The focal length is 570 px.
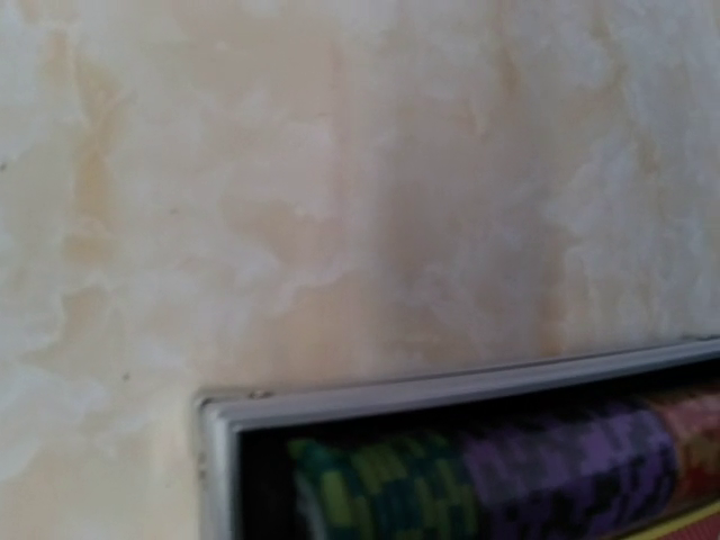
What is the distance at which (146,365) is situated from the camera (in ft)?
0.426

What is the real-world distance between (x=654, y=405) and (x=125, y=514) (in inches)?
5.69

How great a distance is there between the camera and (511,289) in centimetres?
17.6

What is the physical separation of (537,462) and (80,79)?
141mm

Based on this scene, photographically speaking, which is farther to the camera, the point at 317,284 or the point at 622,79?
the point at 622,79

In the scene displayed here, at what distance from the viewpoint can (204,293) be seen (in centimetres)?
13.7

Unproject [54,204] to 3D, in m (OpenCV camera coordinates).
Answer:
(-0.069, -0.015, 0.124)

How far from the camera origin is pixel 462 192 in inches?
6.73

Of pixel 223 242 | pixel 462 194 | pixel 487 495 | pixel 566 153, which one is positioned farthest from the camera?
pixel 566 153

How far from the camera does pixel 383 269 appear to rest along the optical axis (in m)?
0.158

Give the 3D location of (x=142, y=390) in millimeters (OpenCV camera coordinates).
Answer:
(-50, 28, 129)

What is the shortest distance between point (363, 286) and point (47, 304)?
0.080m

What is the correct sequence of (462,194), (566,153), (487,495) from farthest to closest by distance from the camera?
(566,153) > (462,194) > (487,495)

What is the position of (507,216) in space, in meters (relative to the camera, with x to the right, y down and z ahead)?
(0.049, -0.017, 0.178)

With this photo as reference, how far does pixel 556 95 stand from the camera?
0.192m

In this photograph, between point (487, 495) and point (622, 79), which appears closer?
point (487, 495)

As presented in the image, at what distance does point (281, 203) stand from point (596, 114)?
0.419ft

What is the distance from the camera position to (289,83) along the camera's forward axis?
150mm

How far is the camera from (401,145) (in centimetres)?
16.3

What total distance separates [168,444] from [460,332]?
87 mm

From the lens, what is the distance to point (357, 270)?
0.506 ft

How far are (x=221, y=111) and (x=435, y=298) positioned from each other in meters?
0.079

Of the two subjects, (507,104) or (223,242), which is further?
(507,104)
